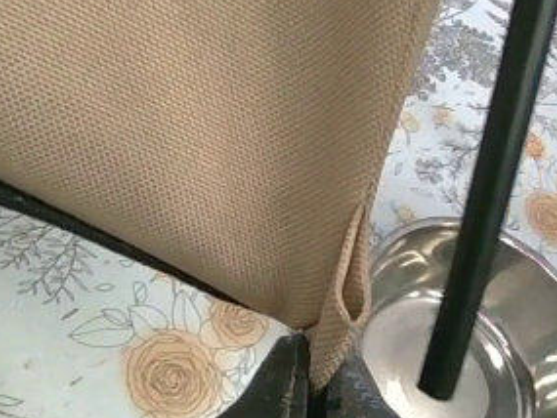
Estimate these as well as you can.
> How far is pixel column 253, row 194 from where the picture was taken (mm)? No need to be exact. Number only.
131
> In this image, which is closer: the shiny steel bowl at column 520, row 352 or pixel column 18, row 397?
pixel column 18, row 397
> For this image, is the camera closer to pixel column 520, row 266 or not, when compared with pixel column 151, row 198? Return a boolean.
False
